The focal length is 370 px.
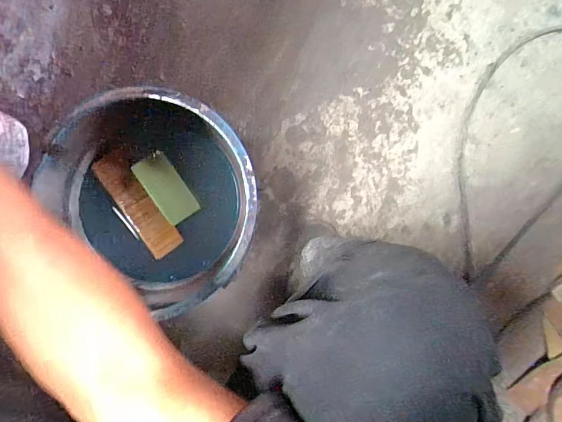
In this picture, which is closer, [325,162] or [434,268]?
[434,268]

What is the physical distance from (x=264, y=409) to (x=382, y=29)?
0.625 meters

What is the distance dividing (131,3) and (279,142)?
341 millimetres

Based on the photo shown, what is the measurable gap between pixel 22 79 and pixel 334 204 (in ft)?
1.907

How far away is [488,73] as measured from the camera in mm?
623

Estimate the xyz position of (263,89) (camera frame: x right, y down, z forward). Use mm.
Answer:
(-31, -212, 652)

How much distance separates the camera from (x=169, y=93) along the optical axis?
43.4cm

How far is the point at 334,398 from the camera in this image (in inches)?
7.92

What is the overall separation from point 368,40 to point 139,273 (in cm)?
52.9

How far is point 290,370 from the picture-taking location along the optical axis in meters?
0.227

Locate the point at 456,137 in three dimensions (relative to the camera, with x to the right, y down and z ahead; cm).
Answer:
(30.5, -12.7, 65.1)

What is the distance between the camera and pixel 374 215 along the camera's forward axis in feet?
2.235

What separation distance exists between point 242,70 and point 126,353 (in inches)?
20.18

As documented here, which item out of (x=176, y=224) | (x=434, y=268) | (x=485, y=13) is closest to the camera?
(x=434, y=268)

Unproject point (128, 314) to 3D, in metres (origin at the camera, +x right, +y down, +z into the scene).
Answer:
(-0.117, 0.080, 0.286)

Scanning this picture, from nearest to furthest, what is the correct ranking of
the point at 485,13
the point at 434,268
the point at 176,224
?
the point at 434,268, the point at 176,224, the point at 485,13

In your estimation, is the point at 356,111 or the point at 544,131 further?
the point at 356,111

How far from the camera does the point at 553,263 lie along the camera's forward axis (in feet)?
1.852

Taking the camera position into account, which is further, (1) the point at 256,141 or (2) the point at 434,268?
(1) the point at 256,141

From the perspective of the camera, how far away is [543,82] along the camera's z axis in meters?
0.603

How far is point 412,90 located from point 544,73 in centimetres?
20.7

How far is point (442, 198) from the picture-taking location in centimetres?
68.0

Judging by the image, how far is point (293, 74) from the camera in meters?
0.647
